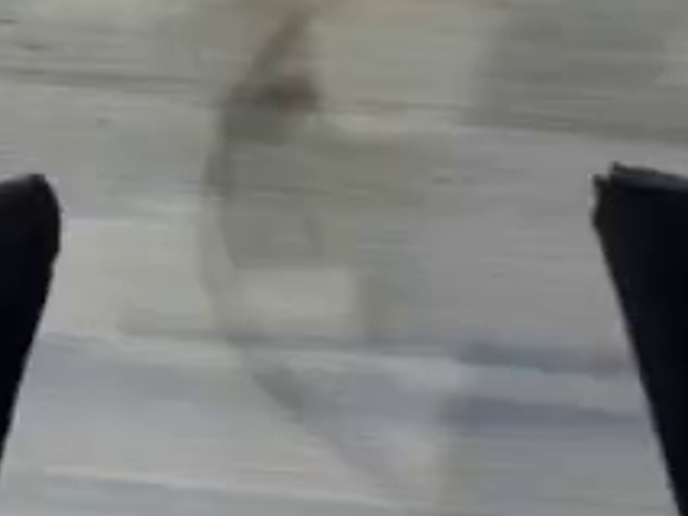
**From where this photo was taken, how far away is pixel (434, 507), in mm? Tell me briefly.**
The image puts pixel (434, 507) at a depth of 454 mm.

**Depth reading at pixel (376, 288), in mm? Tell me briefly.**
The z-distance from the camera to pixel (376, 288) is 438 mm.

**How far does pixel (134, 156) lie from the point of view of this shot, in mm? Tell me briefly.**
Measured from the camera, pixel (134, 156) is 427 mm away.

